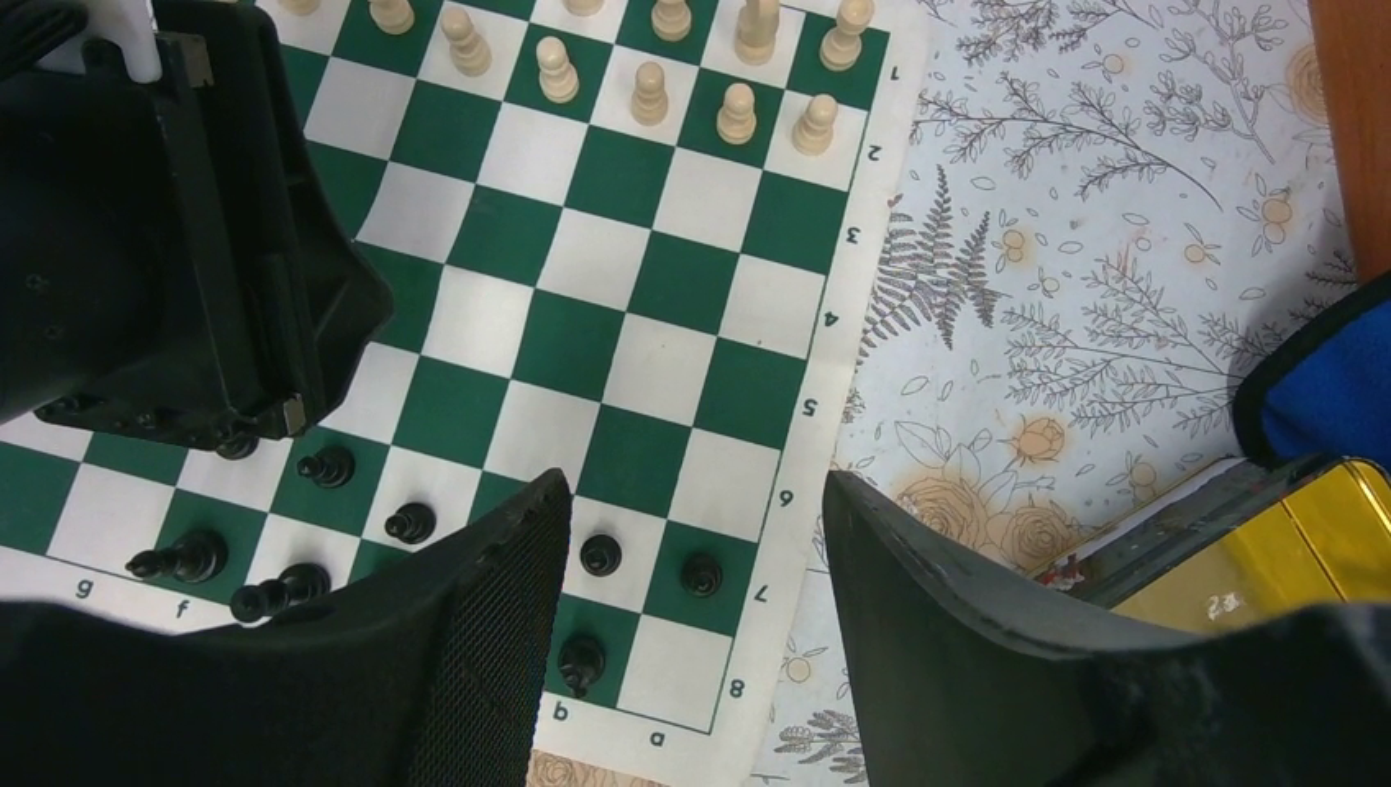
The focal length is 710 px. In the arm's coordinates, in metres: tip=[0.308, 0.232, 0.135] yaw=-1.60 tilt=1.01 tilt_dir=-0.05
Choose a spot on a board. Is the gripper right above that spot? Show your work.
Board: at (625, 263)
Where the gripper would land: (693, 492)
Error right in the picture ≈ -0.027 m
Error up in the picture ≈ 0.091 m
Picture right, in the arm's axes = (cos(yaw), sin(yaw)) = (cos(-1.60), sin(-1.60)) = (-0.029, -1.000)
Picture up, in the arm's axes = (-sin(yaw), cos(yaw)) = (1.000, -0.029)
Move = error right × picture right + error up × picture up = -0.027 × (-0.029, -1.000) + 0.091 × (1.000, -0.029) = (0.092, 0.024) m
Target = tip + move = (0.308, 0.232) + (0.092, 0.024) = (0.400, 0.256) m
Distance to move = √(0.092² + 0.024²) = 0.095 m
Lined up (within 0.02 m)? 0.095 ≥ 0.02, so no
